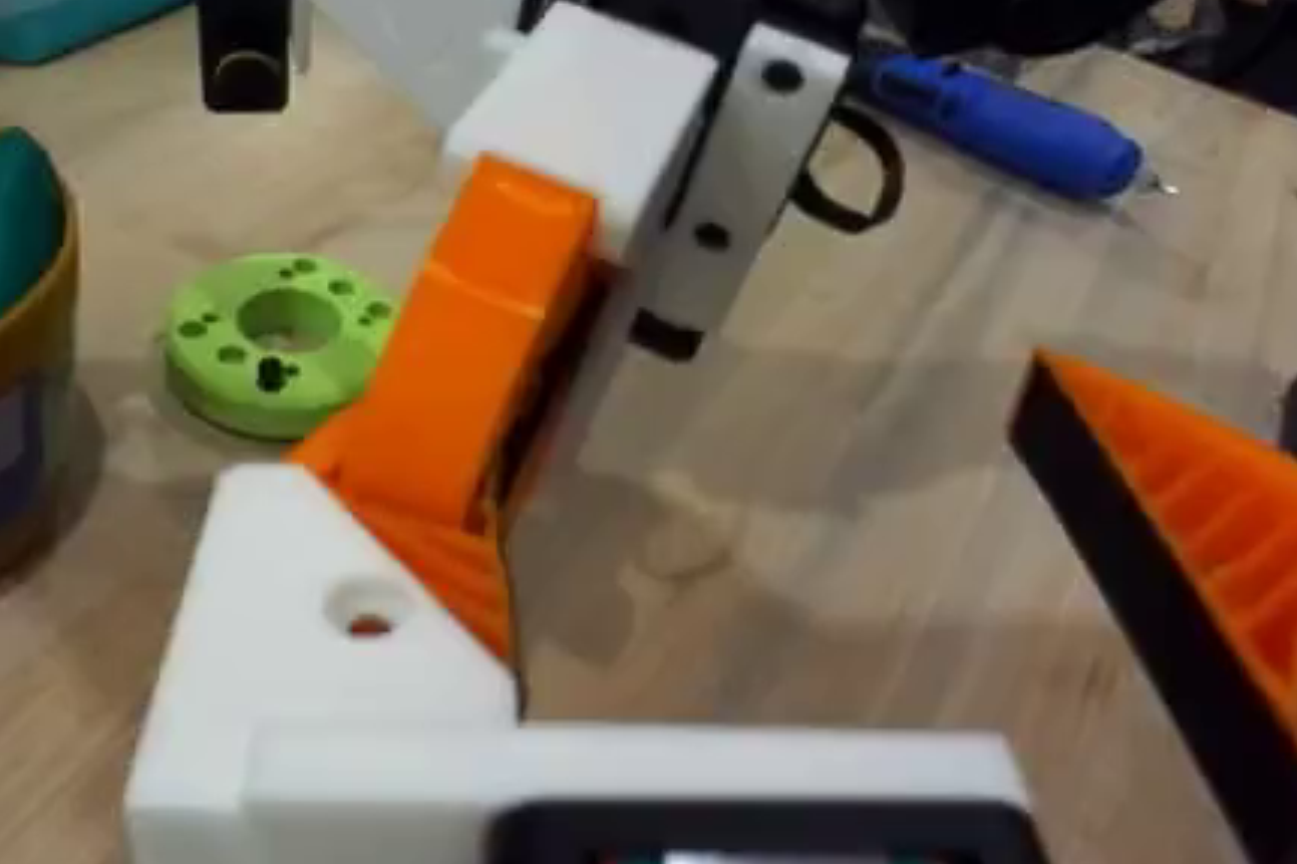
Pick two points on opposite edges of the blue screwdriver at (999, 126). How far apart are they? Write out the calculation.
True size ≈ 4.9 cm
Edge pixels: (983, 164), (1018, 84)
Apparent size = √((1018 − 983)² + (164 − 84)²) = 87 px
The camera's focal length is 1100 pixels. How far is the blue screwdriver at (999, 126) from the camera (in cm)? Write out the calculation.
Distance = focal length × true size ÷ apparent size = 1100 × 4.9 ÷ 87 = 62.0 cm
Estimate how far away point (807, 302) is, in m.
0.51
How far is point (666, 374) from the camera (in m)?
0.45
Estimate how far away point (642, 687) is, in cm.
32.9
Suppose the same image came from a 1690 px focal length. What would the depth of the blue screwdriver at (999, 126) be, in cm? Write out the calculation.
Distance = focal length × true size ÷ apparent size = 1690 × 4.9 ÷ 87 = 95.2 cm
